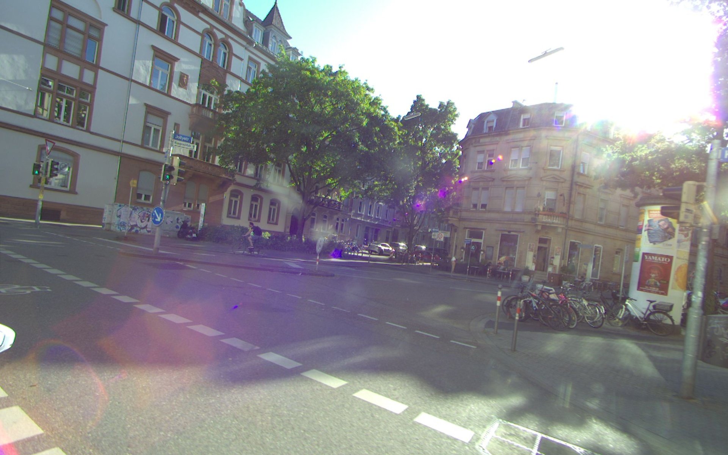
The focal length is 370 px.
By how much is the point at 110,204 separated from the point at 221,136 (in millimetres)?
8561

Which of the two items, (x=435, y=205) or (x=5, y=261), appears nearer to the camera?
(x=5, y=261)

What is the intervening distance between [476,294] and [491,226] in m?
18.5

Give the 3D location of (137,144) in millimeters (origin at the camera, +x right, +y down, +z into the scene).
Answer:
(-15846, -6246, 26011)

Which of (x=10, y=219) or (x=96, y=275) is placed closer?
(x=96, y=275)

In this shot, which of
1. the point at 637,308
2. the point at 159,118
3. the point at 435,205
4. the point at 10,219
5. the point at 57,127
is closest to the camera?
the point at 637,308

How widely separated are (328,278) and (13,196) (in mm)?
19989

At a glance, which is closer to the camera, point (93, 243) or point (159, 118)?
point (93, 243)

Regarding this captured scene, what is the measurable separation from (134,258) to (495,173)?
2993 cm

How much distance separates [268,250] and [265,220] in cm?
1705

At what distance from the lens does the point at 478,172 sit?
116ft

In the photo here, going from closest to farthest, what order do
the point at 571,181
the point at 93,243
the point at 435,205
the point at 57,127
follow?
the point at 93,243
the point at 57,127
the point at 571,181
the point at 435,205

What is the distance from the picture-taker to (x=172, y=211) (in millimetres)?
27034

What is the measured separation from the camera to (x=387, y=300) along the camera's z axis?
35.8 feet

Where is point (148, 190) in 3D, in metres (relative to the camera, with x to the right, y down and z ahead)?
(-15.79, -3.32, 27.14)

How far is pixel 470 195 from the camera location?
35.6 metres

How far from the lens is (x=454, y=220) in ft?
120

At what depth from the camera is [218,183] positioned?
3093 centimetres

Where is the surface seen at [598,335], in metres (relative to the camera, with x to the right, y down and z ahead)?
(6.00, 2.42, 9.62)

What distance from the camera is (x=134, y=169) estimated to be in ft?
85.4

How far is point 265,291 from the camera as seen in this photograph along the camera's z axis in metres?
9.24

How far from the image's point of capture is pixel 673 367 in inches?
268

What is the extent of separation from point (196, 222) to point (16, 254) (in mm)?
17211
